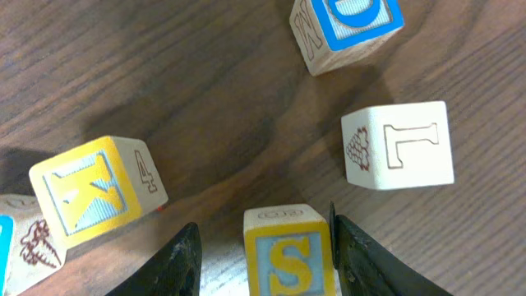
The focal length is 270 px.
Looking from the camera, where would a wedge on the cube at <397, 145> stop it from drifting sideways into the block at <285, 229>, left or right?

left

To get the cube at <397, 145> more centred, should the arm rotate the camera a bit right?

yes

